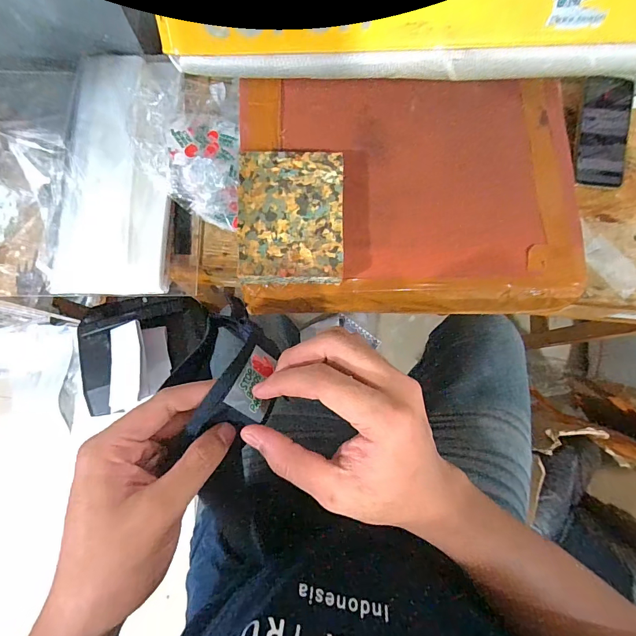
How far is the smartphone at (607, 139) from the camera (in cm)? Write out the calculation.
Opposite edges: (609, 77), (596, 186)
True size parallel to the image plane ≈ 16.9 cm
Size in pixels = √((609 - 596)² + (186 - 77)²) = 110 px
Focal length ≈ 380 px
Distance = focal length × true size / size in pixels = 380 × 16.9 / 110 = 58.4 cm
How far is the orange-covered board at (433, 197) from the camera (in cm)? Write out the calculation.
Opposite edges: (244, 153), (571, 153)
True size parallel to the image plane ≈ 37.8 cm
Size in pixels = 571 - 244 = 327 px
Distance = focal length × true size / size in pixels = 380 × 37.8 / 327 = 43.9 cm
